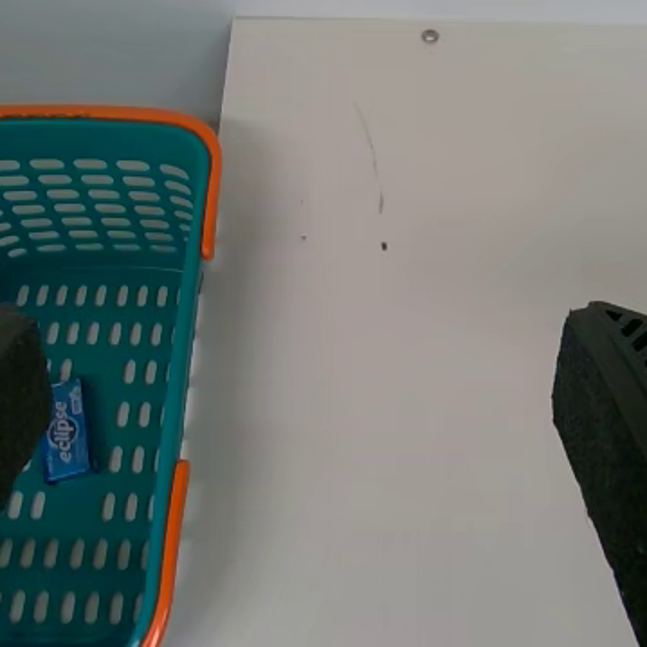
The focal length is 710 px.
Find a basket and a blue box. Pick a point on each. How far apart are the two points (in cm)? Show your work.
Basket: at (69, 213), depth ≈ 58.8 cm
Blue box: at (65, 442), depth ≈ 55.2 cm
Difference across the image ≈ 18.3 cm
Depth difference = 58.8 - 55.2 = 3.6 cm
Straight-line distance = √(difference across the image² + depth difference²) = √(18.3² + 3.6²) = 18.7 cm
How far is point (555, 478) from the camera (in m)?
0.433
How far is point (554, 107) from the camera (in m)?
0.569
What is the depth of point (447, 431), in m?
0.445
